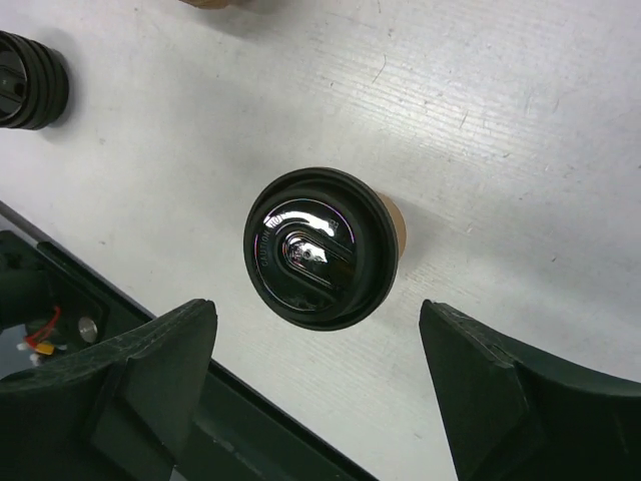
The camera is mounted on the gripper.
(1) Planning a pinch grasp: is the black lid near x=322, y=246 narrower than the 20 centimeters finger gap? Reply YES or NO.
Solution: YES
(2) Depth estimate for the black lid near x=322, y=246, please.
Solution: It's roughly 19.3 centimeters from the lens.
